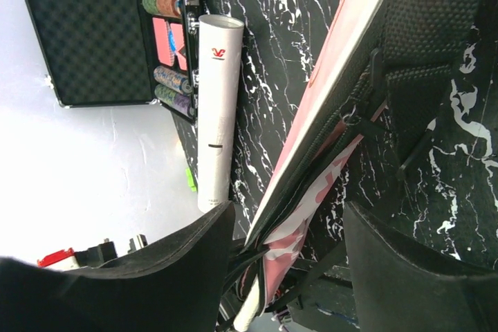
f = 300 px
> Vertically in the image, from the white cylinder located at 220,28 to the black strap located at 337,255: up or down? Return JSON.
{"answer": "down"}
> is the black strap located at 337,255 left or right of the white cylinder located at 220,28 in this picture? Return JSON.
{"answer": "right"}
